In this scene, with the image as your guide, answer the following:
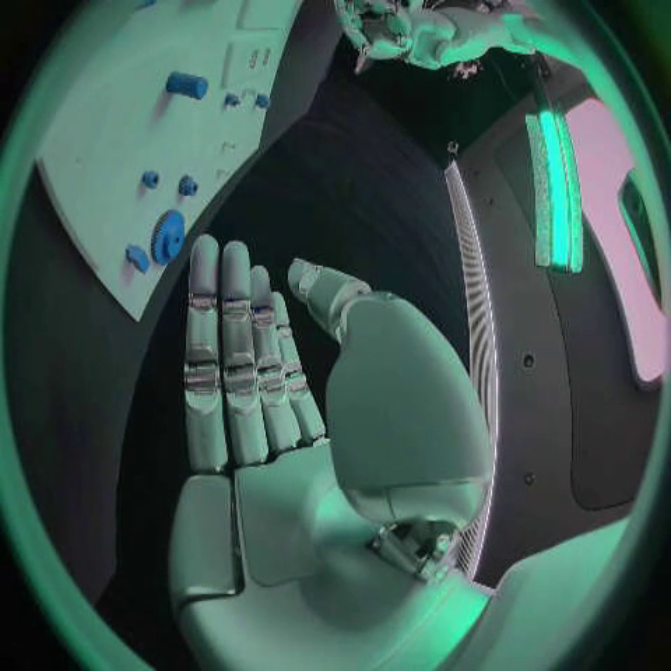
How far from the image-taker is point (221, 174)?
25.1 cm

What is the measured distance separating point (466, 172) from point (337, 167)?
71.47 inches

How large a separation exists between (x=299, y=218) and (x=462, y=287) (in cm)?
141.6

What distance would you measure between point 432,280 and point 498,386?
0.850 meters

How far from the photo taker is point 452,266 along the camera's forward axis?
136.4 centimetres

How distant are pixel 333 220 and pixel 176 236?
0.812 metres

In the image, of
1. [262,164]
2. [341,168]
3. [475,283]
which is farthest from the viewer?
[475,283]

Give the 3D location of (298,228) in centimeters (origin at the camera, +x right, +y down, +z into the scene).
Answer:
(-14.1, -38.2, 79.5)

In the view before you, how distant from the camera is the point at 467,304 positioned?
4.522ft

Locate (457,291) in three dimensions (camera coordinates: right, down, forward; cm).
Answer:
(105.9, -28.6, 134.4)

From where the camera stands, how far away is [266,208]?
740 millimetres

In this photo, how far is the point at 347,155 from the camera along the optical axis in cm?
101.1

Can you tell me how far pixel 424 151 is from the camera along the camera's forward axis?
160.1cm

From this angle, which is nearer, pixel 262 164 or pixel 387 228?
pixel 262 164

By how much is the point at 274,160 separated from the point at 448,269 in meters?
1.377

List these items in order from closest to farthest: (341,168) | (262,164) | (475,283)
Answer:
(262,164) → (341,168) → (475,283)

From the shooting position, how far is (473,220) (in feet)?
4.805

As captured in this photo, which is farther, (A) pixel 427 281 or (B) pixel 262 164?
(A) pixel 427 281

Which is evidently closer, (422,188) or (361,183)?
(361,183)

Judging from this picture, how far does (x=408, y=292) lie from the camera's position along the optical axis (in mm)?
1055

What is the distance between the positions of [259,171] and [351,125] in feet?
2.928

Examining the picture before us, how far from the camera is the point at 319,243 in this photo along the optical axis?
2.730ft

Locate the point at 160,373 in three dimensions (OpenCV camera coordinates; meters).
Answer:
(-0.384, 0.072, 0.322)
